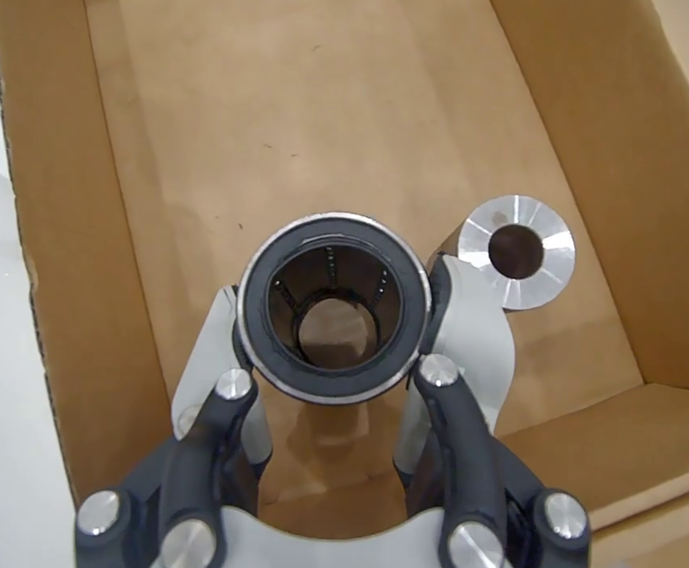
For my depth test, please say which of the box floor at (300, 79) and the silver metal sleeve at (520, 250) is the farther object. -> I'd go with the box floor.
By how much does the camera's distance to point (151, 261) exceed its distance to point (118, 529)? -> My estimate is 10.9cm.
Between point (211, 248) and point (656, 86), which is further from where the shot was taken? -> Point (211, 248) is deeper.
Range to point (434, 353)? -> Approximately 9.2cm.
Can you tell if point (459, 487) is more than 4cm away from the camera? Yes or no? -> Yes
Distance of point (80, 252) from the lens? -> 13.4cm.
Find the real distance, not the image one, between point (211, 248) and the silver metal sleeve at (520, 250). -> roughly 12.9cm
